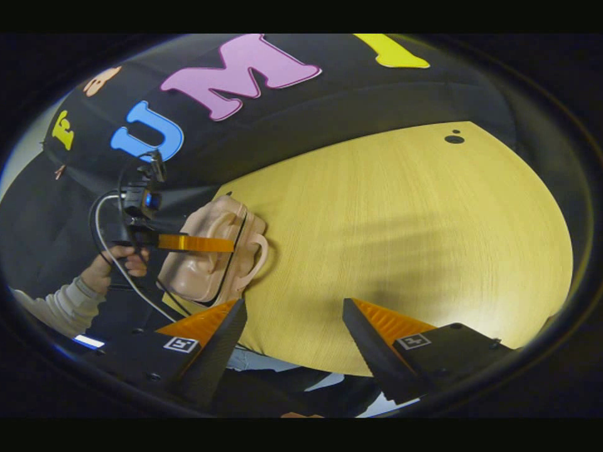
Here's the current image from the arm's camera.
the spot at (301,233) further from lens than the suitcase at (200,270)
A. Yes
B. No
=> A.
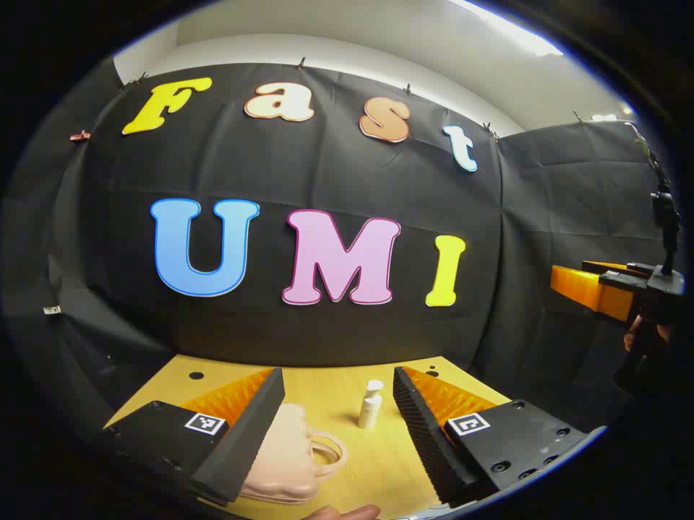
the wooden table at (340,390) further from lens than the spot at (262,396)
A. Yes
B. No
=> A.
